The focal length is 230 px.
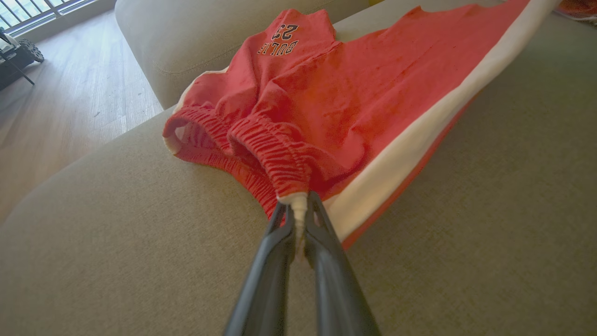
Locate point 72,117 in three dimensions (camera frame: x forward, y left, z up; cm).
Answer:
(112.9, 115.7, 23.3)

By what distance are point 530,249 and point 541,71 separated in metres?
0.19

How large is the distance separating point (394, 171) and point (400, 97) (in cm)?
8.6

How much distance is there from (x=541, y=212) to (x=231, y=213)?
209 millimetres

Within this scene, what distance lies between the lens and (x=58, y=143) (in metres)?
1.01

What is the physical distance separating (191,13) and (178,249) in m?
0.66

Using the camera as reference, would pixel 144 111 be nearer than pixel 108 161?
No

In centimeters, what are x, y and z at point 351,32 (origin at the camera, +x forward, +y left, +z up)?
(31.2, -7.5, 17.9)

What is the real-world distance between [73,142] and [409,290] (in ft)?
4.52

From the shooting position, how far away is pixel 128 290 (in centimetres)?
15.5

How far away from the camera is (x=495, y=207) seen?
0.473 ft

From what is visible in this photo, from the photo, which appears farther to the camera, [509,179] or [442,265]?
[509,179]

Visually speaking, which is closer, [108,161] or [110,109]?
[108,161]

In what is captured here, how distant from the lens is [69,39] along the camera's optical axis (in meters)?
2.08

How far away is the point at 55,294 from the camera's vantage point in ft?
0.55

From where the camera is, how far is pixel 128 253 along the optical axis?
0.17m

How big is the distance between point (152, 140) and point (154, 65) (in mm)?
337

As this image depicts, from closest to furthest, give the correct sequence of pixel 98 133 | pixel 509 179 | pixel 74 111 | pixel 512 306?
pixel 512 306 < pixel 509 179 < pixel 98 133 < pixel 74 111

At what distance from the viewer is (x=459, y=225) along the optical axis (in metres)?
0.14

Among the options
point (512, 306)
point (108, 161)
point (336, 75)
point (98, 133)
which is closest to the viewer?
point (512, 306)

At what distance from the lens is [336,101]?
0.20 metres

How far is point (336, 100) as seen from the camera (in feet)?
0.65

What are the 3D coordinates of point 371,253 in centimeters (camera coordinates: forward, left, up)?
(14.1, -4.6, -5.6)
